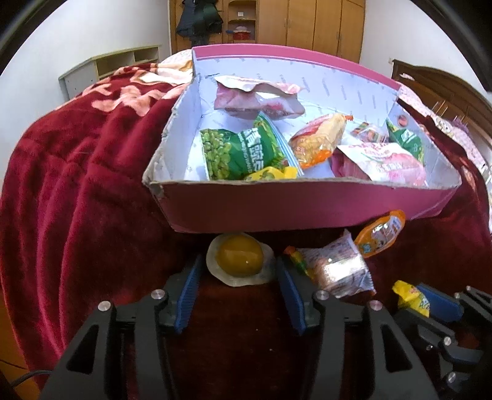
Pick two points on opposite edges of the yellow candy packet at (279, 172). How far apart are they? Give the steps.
Physical size ≈ 3.0 cm
Opposite edges: (250, 174), (297, 171)
Apparent size = √((297 - 250)² + (174 - 171)²) = 47 px
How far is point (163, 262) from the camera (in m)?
0.105
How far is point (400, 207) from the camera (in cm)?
9.5
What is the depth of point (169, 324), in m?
0.061
